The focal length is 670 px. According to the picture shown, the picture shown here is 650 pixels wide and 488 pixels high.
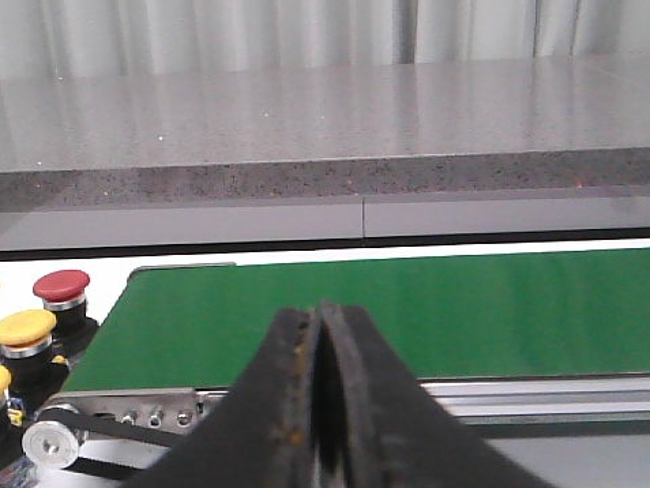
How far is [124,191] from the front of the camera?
663mm

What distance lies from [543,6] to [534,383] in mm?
816

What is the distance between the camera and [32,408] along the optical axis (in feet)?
1.389

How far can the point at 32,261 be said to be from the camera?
0.698m

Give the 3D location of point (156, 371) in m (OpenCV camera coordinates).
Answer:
(-0.092, 0.069, 0.369)

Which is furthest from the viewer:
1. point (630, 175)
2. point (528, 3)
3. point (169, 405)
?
point (528, 3)

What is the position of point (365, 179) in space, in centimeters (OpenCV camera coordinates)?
(4.0, -6.3, 65.1)

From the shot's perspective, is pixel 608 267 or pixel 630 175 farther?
pixel 630 175

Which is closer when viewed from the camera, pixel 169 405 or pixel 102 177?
pixel 169 405

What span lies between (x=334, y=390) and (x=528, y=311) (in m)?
0.331

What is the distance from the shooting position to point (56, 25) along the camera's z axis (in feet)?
3.404

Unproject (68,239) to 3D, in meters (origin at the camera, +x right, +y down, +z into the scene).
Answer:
(-0.266, -0.005, 0.694)

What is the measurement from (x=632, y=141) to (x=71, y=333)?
0.525 meters

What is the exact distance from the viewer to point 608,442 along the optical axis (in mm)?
403

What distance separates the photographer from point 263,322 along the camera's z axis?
1.360ft

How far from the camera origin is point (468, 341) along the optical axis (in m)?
0.380

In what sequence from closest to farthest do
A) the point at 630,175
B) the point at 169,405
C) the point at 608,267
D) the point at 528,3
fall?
the point at 169,405 < the point at 608,267 < the point at 630,175 < the point at 528,3

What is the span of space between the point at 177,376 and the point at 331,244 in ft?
1.138

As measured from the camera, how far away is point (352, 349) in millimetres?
98

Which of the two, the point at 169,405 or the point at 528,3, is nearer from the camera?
the point at 169,405

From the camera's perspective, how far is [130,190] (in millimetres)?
662

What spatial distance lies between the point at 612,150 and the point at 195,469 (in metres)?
0.640

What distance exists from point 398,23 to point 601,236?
509 millimetres
